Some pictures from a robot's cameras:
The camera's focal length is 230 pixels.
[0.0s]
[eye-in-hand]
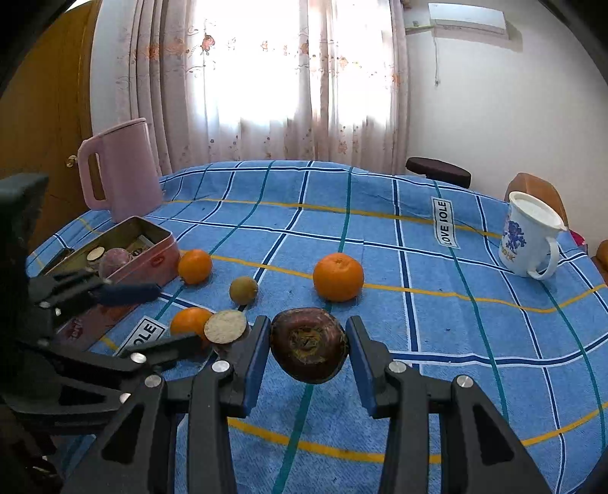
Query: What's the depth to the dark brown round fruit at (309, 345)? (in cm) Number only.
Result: 10.6
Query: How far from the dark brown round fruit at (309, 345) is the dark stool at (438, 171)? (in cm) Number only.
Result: 198.4
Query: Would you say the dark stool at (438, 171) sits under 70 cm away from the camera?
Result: no
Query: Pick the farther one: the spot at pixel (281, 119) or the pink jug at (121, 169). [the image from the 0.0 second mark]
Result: spot at pixel (281, 119)
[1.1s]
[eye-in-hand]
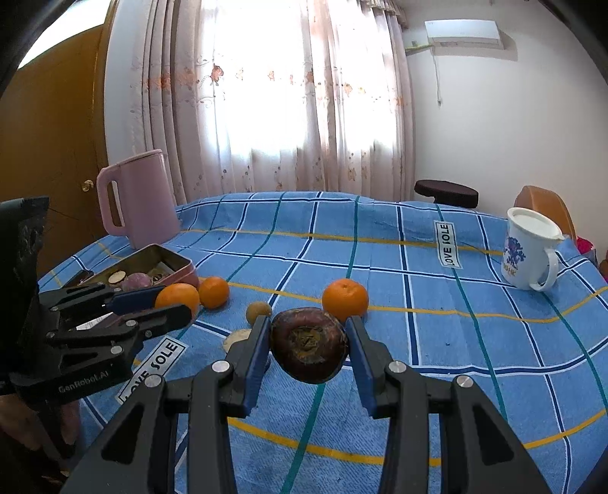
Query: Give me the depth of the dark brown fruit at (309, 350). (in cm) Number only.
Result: 10.4
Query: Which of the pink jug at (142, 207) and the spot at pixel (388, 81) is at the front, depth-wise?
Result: pink jug at (142, 207)
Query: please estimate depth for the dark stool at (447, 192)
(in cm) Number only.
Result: 161.4
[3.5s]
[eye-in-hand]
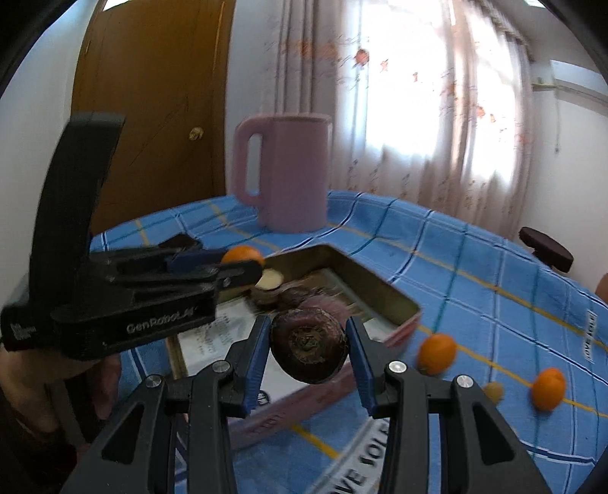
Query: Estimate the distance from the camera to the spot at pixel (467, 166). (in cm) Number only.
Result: 118.1
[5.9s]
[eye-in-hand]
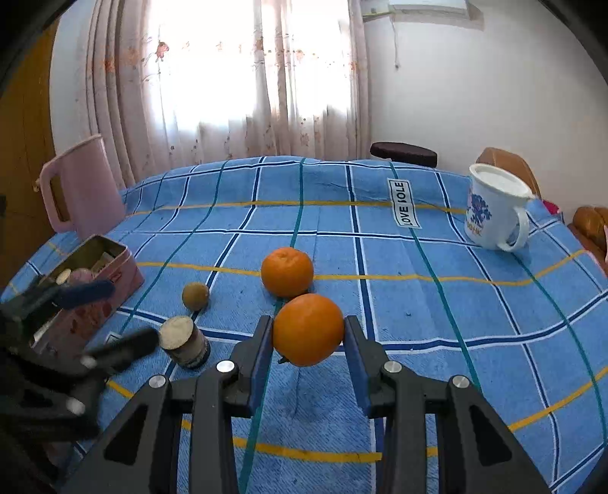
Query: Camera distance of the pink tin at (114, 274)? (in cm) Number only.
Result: 19.1
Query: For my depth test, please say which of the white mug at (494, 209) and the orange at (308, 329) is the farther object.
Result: white mug
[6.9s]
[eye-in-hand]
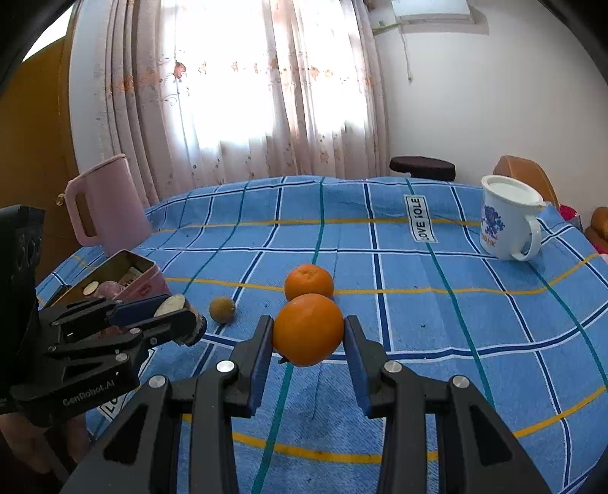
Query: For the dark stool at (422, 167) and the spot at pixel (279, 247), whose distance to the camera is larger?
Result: dark stool at (422, 167)
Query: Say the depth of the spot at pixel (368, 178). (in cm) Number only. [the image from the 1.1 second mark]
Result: 180.8
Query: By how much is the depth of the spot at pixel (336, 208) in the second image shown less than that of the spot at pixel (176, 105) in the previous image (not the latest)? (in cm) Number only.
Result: 39.6
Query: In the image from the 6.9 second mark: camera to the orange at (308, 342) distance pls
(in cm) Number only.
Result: 10.4
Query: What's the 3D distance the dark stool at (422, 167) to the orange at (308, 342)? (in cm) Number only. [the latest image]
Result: 197.9
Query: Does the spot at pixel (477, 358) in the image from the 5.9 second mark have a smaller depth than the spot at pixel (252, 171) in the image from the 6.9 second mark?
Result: yes
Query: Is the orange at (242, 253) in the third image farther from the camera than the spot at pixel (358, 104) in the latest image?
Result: no
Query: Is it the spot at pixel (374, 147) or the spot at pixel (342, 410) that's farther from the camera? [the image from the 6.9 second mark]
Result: spot at pixel (374, 147)
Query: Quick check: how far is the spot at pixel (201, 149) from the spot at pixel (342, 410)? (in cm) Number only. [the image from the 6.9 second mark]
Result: 124.1
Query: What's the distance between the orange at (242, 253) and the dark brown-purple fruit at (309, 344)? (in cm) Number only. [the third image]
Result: 9.9
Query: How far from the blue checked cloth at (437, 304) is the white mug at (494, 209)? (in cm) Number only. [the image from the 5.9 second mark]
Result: 16.1
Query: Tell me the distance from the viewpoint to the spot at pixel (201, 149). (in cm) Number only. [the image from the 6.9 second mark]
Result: 100.9
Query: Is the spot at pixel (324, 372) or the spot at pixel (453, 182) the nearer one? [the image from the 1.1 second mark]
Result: spot at pixel (324, 372)
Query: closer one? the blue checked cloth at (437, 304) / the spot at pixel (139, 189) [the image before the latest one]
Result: blue checked cloth at (437, 304)
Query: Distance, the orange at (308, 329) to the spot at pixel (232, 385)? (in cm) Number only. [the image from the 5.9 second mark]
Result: 4.6
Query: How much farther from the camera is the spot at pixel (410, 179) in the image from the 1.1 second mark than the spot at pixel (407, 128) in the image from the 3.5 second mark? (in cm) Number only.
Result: 113.6
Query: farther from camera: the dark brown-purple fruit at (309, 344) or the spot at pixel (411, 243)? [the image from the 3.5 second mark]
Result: spot at pixel (411, 243)
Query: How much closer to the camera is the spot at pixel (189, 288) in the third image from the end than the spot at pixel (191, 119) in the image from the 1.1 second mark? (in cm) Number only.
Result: 76.4
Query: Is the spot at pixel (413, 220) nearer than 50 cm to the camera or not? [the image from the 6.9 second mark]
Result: yes
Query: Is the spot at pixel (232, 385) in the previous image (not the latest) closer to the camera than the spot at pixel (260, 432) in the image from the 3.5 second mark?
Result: yes
